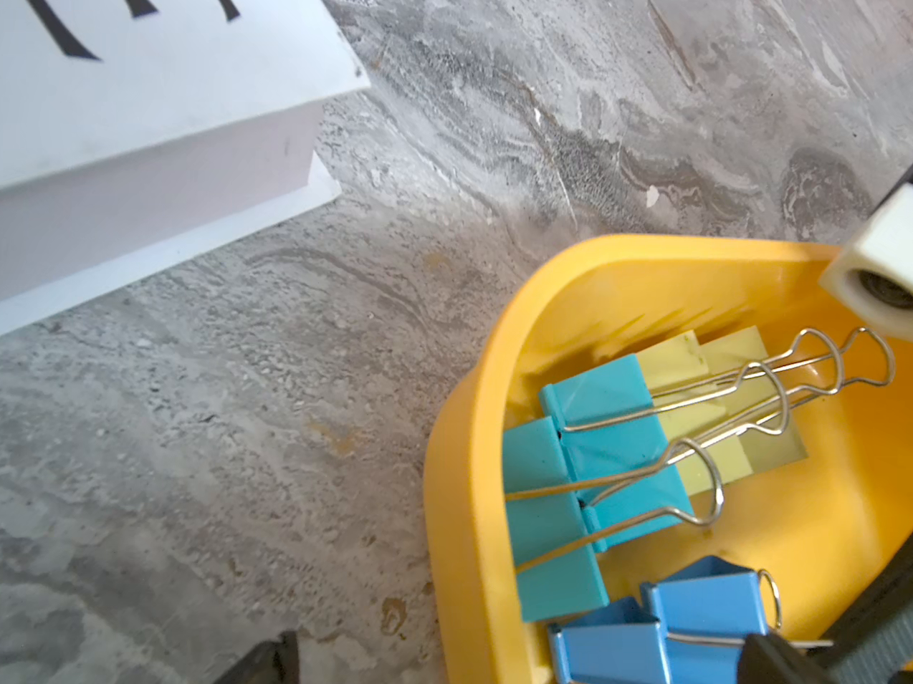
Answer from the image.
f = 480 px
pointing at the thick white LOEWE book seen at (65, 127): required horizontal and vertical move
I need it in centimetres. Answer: 7.4 to the left, 8.6 up
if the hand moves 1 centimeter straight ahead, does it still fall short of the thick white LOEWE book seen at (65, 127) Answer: yes
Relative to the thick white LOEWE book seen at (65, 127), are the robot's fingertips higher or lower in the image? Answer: lower
